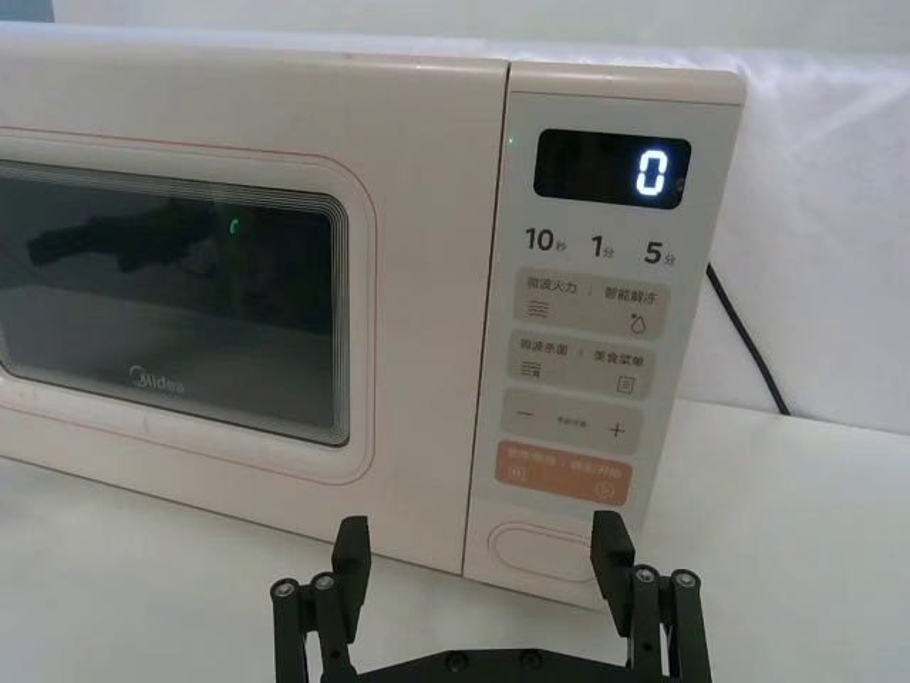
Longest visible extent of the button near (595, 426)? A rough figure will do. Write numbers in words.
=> Fifty-eight millimetres
